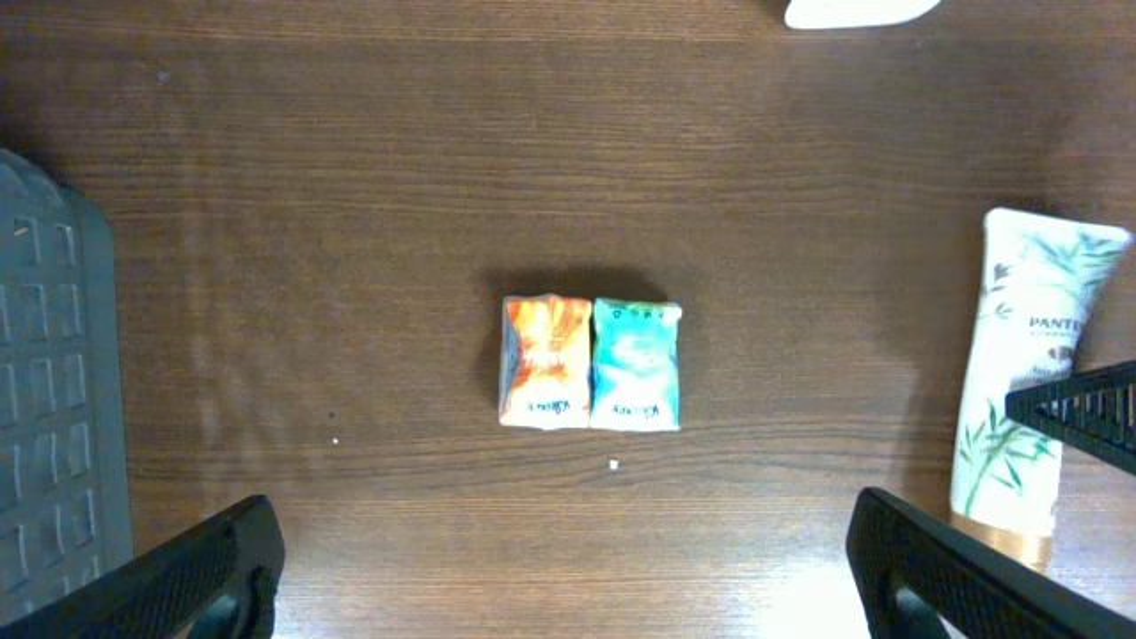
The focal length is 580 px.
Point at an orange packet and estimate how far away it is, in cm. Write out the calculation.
Position in the image: (545, 345)
Opposite edges: (544, 295), (544, 428)
Span in pixels = 428 - 295 = 133 px
True span ~ 7.7 cm
Depth = focal length * true span / span in pixels = 580 * 7.7 / 133 = 33.6 cm
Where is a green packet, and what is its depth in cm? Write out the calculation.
Position in the image: (636, 325)
Opposite edges: (634, 430), (638, 303)
Span in pixels = sqrt((638 - 634)**2 + (430 - 303)**2) = 127 px
True span ~ 7.3 cm
Depth = focal length * true span / span in pixels = 580 * 7.3 / 127 = 33.3 cm
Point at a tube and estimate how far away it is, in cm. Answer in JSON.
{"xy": [1051, 260], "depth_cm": 35.2}
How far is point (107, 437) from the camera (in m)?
0.328
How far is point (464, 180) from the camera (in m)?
0.350
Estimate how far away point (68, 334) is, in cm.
29.7
